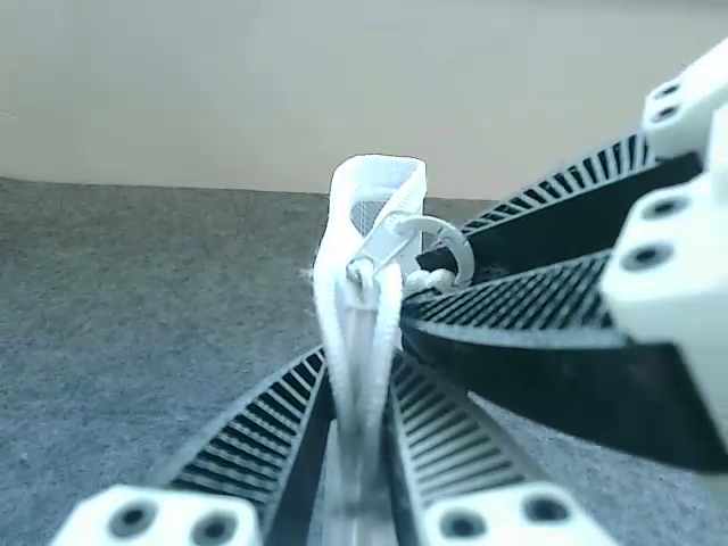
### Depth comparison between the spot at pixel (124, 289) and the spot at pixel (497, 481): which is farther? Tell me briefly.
The spot at pixel (124, 289).

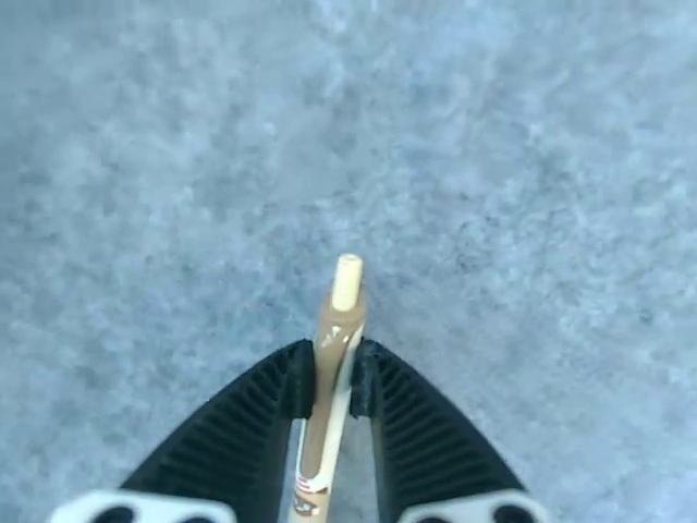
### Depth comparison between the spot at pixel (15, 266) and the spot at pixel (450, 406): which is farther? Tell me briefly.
The spot at pixel (15, 266).

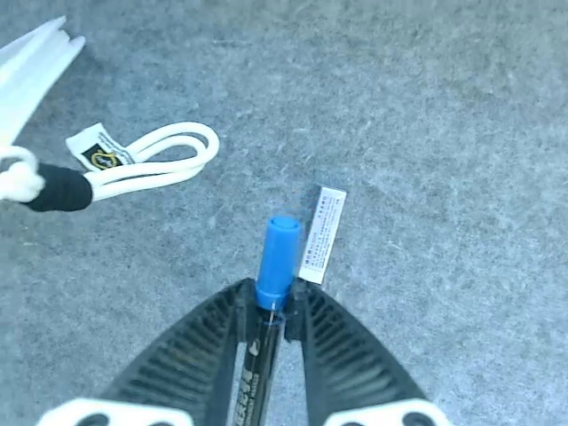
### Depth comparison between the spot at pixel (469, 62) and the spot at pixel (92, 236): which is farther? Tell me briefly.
The spot at pixel (92, 236).

